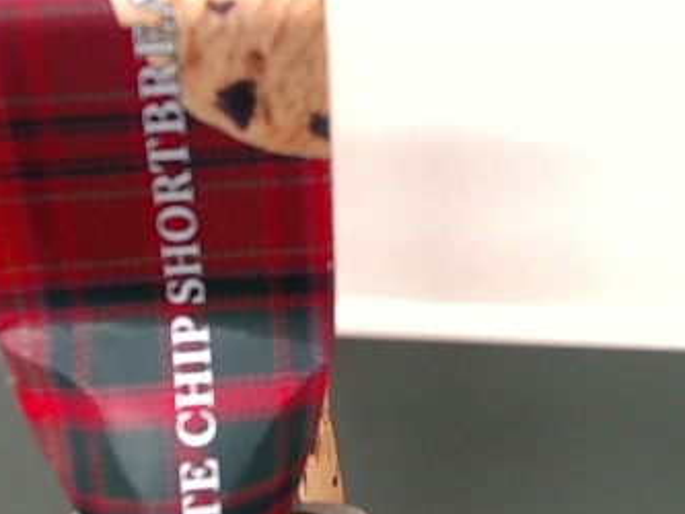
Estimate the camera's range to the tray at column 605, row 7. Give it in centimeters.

35.3 cm

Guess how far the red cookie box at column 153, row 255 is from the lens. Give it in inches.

3.0 in

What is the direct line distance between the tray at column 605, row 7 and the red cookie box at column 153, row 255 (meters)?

0.327 m

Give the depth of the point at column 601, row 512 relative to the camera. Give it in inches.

18.1 in

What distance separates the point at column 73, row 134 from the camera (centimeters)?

7.2 cm

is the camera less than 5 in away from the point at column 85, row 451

Yes

